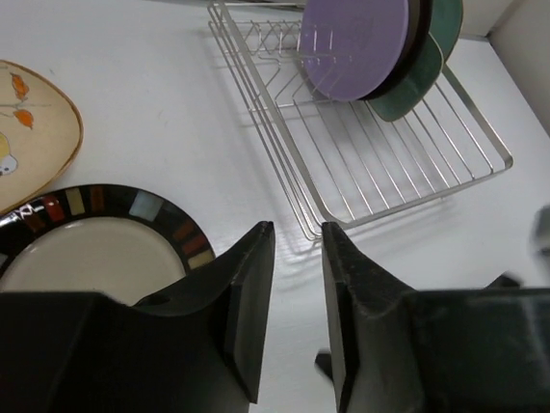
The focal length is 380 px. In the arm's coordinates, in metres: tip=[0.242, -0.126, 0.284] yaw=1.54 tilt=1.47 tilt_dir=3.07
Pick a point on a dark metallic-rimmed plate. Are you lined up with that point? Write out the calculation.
Dark metallic-rimmed plate: pixel (117, 239)
Going straight down, the gripper lands at: (210, 348)
Error right in the picture ≈ -0.107 m
Error up in the picture ≈ 0.094 m
Picture right, in the arm's axes = (cos(yaw), sin(yaw)) = (cos(1.54), sin(1.54)) = (0.031, 1.000)
Picture up, in the arm's axes = (-sin(yaw), cos(yaw)) = (-1.000, 0.031)
Move = error right × picture right + error up × picture up = -0.107 × (0.031, 1.000) + 0.094 × (-1.000, 0.031) = (-0.097, -0.104) m
New position = tip + move = (0.242, -0.126) + (-0.097, -0.104) = (0.145, -0.230) m
Length of the move = √((-0.097)² + (-0.104)²) = 0.142 m
Lined up (within 0.02 m)? 0.142 ≥ 0.02, so no
